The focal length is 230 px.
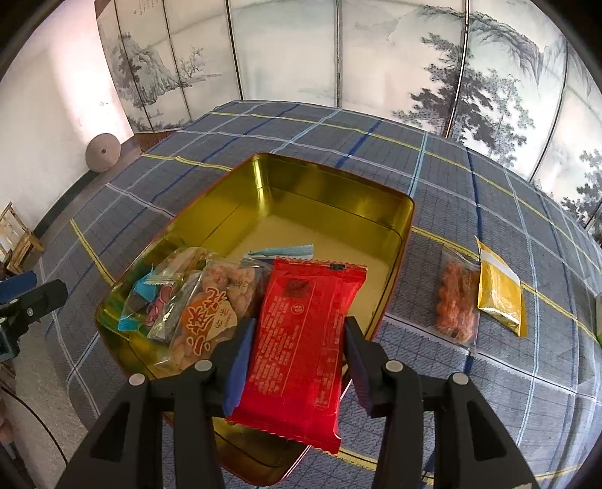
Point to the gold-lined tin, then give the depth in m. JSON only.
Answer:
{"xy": [339, 211], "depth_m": 0.238}

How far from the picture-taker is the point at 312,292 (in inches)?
4.86

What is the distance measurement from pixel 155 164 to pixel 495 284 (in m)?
0.528

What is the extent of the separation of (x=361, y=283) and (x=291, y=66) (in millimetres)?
1074

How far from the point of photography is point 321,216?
0.235 meters

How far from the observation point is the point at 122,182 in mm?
332

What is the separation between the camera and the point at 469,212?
0.238 meters

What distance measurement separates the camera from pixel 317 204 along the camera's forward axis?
0.802ft

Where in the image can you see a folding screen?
(286, 49)

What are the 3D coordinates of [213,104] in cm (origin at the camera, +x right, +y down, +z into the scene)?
(-47.7, -89.9, 104.8)

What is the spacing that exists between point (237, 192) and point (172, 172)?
0.179 metres

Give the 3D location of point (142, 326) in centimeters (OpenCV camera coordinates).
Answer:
(-12.2, 5.2, 14.8)

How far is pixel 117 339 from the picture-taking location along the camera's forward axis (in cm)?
13.7

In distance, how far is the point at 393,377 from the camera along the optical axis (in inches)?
2.63

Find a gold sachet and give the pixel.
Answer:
(500,293)

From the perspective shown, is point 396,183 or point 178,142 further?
point 178,142

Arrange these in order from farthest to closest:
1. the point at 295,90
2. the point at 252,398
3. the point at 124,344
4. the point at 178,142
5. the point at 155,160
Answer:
the point at 295,90, the point at 178,142, the point at 155,160, the point at 124,344, the point at 252,398

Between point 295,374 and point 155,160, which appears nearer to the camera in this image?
point 295,374

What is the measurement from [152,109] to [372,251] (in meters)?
1.899

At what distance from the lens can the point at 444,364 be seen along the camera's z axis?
14.1 centimetres
